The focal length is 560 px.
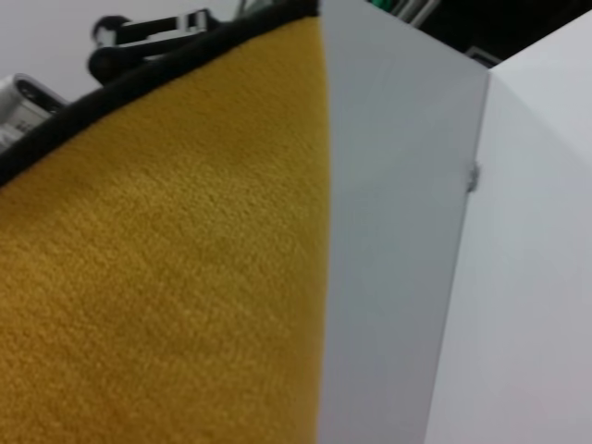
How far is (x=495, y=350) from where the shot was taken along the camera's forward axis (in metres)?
0.694

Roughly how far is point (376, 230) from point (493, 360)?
0.717 ft

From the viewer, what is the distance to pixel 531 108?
0.795 m

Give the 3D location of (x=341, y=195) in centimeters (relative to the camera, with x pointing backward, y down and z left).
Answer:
(-76.3, -3.8, -5.4)

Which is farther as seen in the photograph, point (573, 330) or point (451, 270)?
point (451, 270)

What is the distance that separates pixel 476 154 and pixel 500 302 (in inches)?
10.20

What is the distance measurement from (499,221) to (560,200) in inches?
3.95

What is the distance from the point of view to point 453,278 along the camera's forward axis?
2.622 feet

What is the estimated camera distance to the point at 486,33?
108.42 inches

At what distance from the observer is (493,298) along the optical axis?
730 mm

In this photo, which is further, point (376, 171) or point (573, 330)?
point (376, 171)

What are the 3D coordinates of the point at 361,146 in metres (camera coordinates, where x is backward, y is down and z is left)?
(-0.796, -0.110, -0.084)

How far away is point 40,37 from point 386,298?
0.541 metres

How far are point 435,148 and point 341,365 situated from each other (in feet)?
1.185

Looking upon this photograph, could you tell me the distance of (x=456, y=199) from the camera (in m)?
0.839

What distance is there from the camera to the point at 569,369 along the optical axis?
1.943ft

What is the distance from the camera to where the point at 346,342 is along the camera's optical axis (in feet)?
2.278

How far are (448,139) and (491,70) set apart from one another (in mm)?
153

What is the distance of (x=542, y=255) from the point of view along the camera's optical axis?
0.682 m

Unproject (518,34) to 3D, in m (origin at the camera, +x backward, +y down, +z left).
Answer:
(-2.737, -0.916, -1.046)
